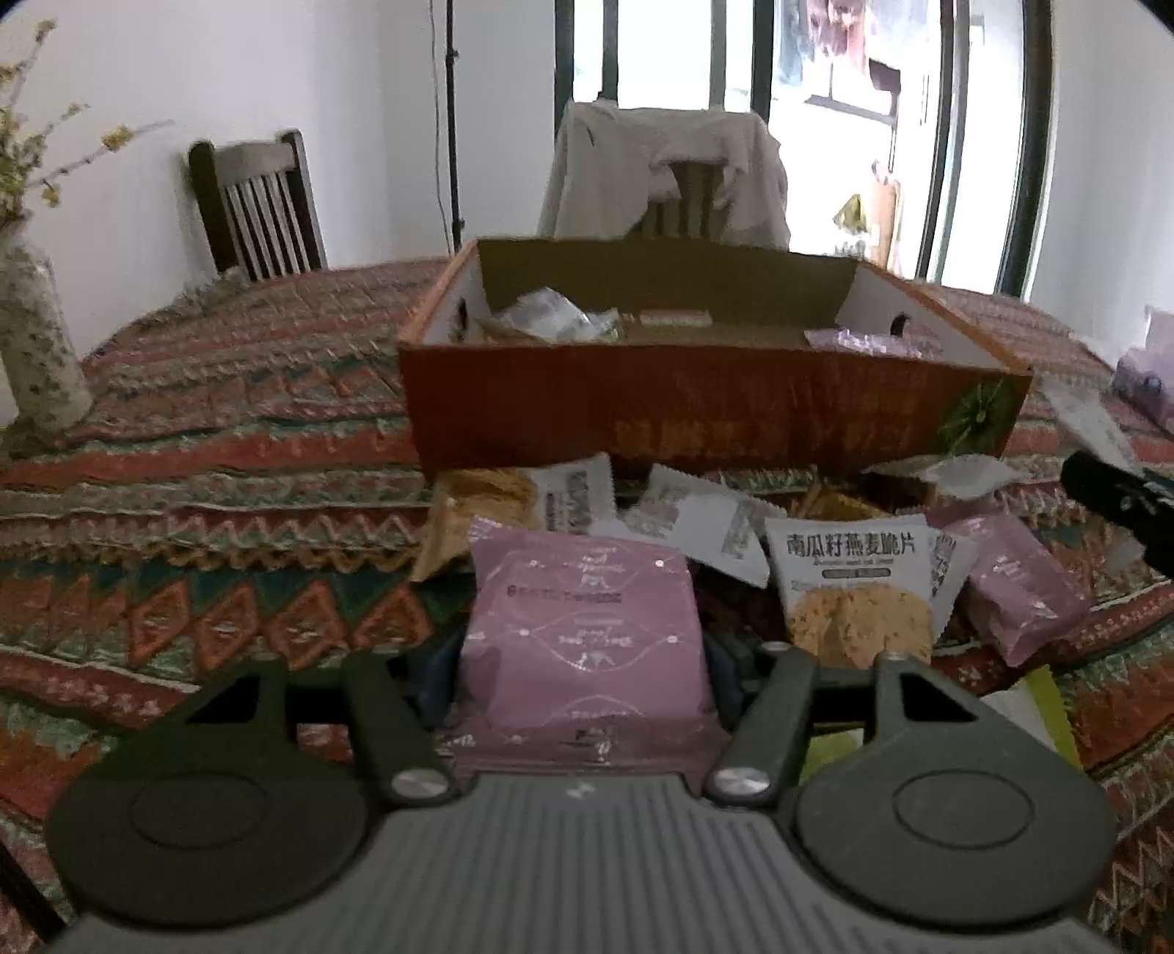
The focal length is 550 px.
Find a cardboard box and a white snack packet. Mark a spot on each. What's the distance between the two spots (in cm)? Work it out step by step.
Cardboard box: at (739, 392), depth ≈ 22.6 cm
White snack packet: at (577, 494), depth ≈ 22.7 cm
Offset across the image ≈ 8.2 cm
Depth offset = 22.7 − 22.6 = 0.1 cm
Straight-line distance = √(offset across the image² + depth offset²) = √(8.2² + 0.1²) = 8.2 cm
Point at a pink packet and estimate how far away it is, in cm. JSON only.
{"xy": [1025, 601], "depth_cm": 16.0}
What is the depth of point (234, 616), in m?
0.182
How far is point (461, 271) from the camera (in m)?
0.323
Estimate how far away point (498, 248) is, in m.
0.395
